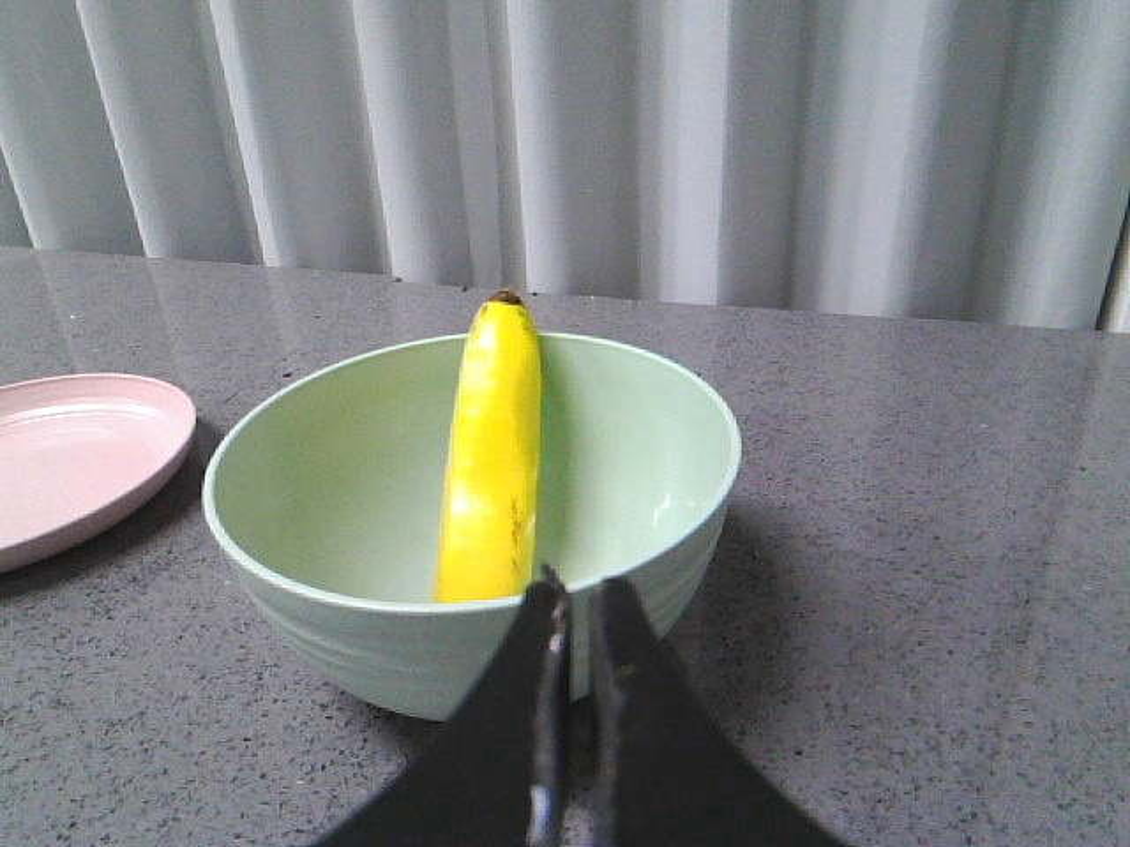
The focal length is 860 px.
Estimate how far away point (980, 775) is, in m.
0.297
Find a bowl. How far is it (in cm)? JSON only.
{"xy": [323, 484], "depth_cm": 37.2}
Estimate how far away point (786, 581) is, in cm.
39.0
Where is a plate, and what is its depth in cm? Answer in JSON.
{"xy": [92, 442], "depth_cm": 52.6}
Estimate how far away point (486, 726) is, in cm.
8.0
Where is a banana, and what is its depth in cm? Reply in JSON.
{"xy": [497, 424], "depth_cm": 36.7}
